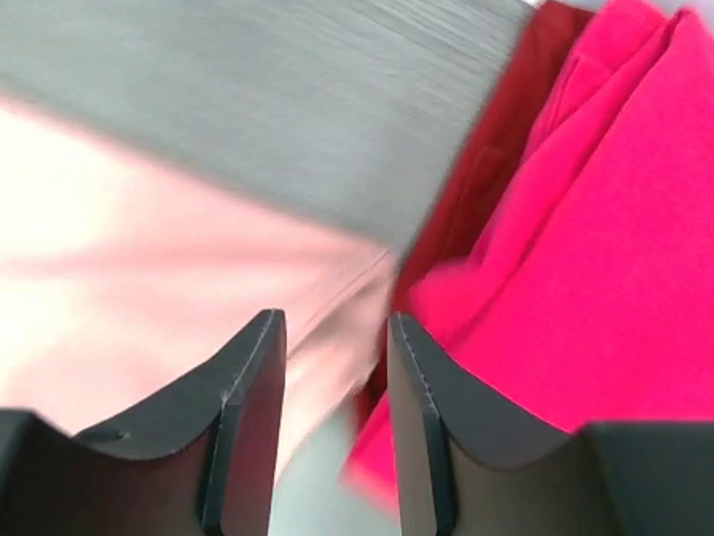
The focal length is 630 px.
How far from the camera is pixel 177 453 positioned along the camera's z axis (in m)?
0.063

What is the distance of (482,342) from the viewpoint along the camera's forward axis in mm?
231

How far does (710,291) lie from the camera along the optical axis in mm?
241

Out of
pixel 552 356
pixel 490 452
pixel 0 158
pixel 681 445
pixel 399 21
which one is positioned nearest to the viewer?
pixel 681 445

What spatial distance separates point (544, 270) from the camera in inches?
9.14

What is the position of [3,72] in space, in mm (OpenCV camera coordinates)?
(-151, -84, 260)

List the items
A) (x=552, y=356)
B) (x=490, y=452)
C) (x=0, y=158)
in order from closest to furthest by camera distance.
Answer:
(x=490, y=452), (x=552, y=356), (x=0, y=158)

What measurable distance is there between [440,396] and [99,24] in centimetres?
24.8

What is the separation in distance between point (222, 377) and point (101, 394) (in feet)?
0.615

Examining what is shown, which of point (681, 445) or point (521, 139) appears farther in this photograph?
point (521, 139)

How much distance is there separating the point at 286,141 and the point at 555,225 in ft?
0.399

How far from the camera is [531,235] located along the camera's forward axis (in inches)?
9.28

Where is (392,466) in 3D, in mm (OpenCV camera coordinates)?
(13, 73, 231)

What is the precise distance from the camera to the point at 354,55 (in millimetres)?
283

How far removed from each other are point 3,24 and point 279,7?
0.119m

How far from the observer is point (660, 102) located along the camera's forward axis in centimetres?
23.6

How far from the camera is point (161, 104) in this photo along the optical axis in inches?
10.62

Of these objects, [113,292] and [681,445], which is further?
[113,292]

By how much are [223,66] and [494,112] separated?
124 mm

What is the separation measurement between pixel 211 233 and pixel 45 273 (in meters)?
0.071

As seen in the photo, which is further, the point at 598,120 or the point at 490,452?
the point at 598,120

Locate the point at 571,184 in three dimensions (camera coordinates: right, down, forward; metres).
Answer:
(0.082, -0.032, 0.239)

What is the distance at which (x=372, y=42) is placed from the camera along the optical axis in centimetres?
28.5
